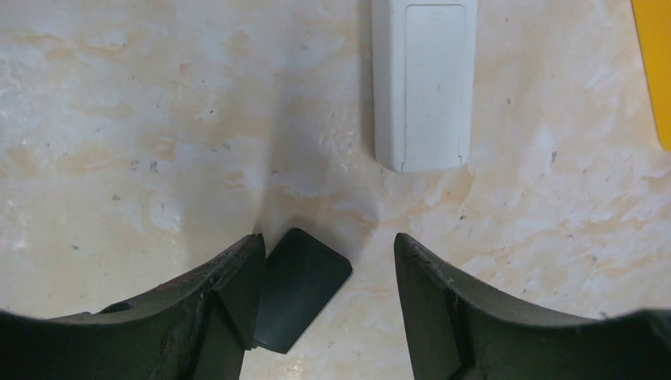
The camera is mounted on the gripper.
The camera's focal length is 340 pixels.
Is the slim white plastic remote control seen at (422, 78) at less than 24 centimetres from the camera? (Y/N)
Y.

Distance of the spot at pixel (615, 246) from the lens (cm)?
Approximately 21.5 centimetres.

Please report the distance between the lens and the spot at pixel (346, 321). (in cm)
Approximately 17.8 centimetres.

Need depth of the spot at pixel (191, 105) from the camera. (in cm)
Approximately 12.9 centimetres.

